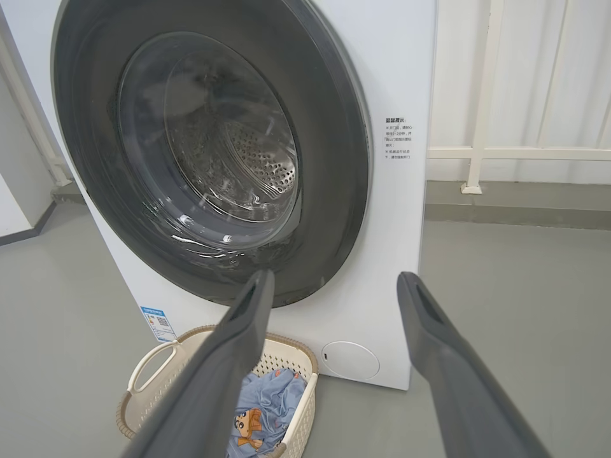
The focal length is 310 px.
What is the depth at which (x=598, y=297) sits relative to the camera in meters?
0.699

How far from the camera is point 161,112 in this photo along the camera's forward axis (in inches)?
18.68

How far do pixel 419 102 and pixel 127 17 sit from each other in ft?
1.154

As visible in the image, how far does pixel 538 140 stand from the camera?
3.195 feet

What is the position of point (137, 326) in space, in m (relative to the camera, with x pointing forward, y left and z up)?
(0.826, 0.433, -0.251)

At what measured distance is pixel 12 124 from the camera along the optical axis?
1.453m

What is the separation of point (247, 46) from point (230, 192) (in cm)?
23.1

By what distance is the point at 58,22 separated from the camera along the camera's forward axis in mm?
384

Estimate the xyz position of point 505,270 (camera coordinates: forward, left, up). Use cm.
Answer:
(84.1, -56.1, -11.7)

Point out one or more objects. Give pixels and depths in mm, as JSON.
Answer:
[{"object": "door", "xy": [333, 158], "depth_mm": 342}, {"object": "white railing", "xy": [555, 152], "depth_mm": 957}]

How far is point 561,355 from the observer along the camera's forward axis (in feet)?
1.899

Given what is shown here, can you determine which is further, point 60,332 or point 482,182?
point 482,182

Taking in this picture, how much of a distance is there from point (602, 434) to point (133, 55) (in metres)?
0.888

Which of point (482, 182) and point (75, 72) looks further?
point (482, 182)

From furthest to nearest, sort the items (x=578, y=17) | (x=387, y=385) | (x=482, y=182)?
(x=482, y=182), (x=578, y=17), (x=387, y=385)

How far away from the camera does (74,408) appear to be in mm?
628

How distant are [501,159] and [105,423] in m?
1.279

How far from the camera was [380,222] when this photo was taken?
0.398 meters
